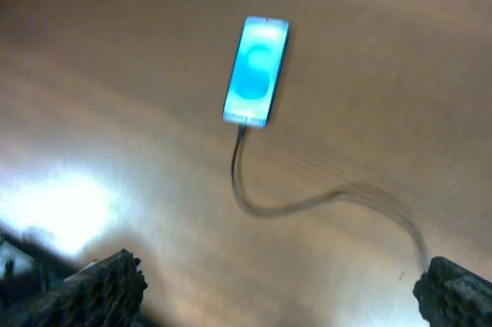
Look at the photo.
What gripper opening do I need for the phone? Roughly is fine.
0.08 m
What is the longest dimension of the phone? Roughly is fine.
0.17 m
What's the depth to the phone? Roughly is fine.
0.48 m
